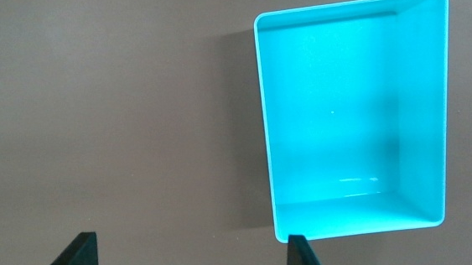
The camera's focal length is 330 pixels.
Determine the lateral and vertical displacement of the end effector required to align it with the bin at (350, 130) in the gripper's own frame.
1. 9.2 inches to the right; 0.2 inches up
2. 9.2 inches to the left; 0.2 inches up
1
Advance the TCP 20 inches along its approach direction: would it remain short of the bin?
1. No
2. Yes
1
